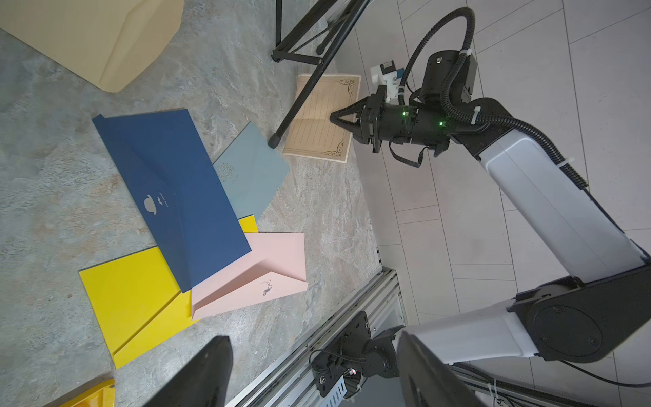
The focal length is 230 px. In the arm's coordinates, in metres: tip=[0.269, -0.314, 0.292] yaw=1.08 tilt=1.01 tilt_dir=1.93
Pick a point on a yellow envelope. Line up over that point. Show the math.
Yellow envelope: at (139, 301)
Going straight down, the gripper lands at: (154, 295)
Error right in the picture ~ -0.015 m
Error up in the picture ~ -0.006 m
Picture right, in the arm's axes = (cos(yaw), sin(yaw)) = (cos(1.08), sin(1.08)) = (0.471, 0.882)
Picture up, in the arm's axes = (-sin(yaw), cos(yaw)) = (-0.882, 0.471)
Move = error right * picture right + error up * picture up = -0.015 * (0.471, 0.882) + (-0.006) * (-0.882, 0.471) = (-0.002, -0.016) m
Goal = tip + move = (0.269, -0.314) + (-0.002, -0.016) = (0.267, -0.330) m
Distance to move = sqrt((-0.002)**2 + (-0.016)**2) = 0.016 m
Lined up before moving (within 0.02 m)? 0.016 < 0.02, so yes
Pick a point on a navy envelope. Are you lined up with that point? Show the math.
Navy envelope: at (154, 146)
Going straight down, the gripper lands at: (154, 295)
Error right in the picture ~ -0.024 m
Error up in the picture ~ 0.179 m
Picture right, in the arm's axes = (cos(yaw), sin(yaw)) = (cos(1.08), sin(1.08)) = (0.471, 0.882)
Picture up, in the arm's axes = (-sin(yaw), cos(yaw)) = (-0.882, 0.471)
Move = error right * picture right + error up * picture up = -0.024 * (0.471, 0.882) + 0.179 * (-0.882, 0.471) = (-0.169, 0.063) m
Goal = tip + move = (0.269, -0.314) + (-0.169, 0.063) = (0.100, -0.251) m
Distance to move = sqrt((-0.169)**2 + 0.063**2) = 0.180 m
Lined up (within 0.02 m)? 0.180 >= 0.02, so no
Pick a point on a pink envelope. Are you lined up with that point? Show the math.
Pink envelope: at (265, 276)
Going straight down, the gripper lands at: (154, 295)
Error right in the picture ~ 0.141 m
Error up in the picture ~ 0.019 m
Picture right, in the arm's axes = (cos(yaw), sin(yaw)) = (cos(1.08), sin(1.08)) = (0.471, 0.882)
Picture up, in the arm's axes = (-sin(yaw), cos(yaw)) = (-0.882, 0.471)
Move = error right * picture right + error up * picture up = 0.141 * (0.471, 0.882) + 0.019 * (-0.882, 0.471) = (0.050, 0.133) m
Goal = tip + move = (0.269, -0.314) + (0.050, 0.133) = (0.319, -0.181) m
Distance to move = sqrt(0.050**2 + 0.133**2) = 0.142 m
Lined up (within 0.02 m)? 0.142 >= 0.02, so no
